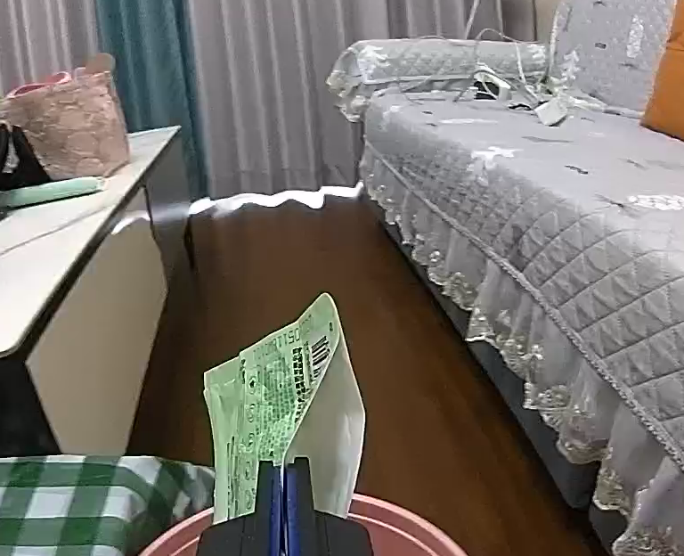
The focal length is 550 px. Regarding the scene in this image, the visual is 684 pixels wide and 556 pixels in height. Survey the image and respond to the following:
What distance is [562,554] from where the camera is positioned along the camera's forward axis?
60.0 centimetres

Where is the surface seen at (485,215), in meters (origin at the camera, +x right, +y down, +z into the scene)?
(0.212, -0.095, 0.787)

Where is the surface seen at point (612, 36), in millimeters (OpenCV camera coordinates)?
(782, -705, 1327)

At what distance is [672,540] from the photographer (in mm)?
388

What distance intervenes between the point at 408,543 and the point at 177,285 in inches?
46.68

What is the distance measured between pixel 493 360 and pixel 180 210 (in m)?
0.84

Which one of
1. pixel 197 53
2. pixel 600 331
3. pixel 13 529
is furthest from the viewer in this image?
pixel 197 53

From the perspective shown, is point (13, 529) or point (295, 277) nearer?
point (13, 529)

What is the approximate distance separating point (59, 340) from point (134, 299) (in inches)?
11.82

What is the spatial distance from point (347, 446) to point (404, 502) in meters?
0.64

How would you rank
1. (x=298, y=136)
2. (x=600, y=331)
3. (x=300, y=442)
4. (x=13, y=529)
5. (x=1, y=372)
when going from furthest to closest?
1. (x=298, y=136)
2. (x=600, y=331)
3. (x=1, y=372)
4. (x=13, y=529)
5. (x=300, y=442)

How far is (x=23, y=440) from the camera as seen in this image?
0.36 metres

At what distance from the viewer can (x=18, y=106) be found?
770 millimetres

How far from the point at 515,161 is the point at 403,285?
2.114 ft

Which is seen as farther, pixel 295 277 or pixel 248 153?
pixel 248 153

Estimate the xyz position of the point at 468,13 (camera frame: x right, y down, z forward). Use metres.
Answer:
(0.519, -1.052, 1.957)

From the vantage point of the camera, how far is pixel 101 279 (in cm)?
57.2

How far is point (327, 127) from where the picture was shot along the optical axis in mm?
2082

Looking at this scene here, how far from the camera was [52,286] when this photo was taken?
431 millimetres

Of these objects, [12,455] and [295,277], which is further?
[295,277]

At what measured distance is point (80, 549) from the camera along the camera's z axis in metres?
0.29

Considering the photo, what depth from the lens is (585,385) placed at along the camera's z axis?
539 millimetres

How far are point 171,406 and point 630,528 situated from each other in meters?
0.78
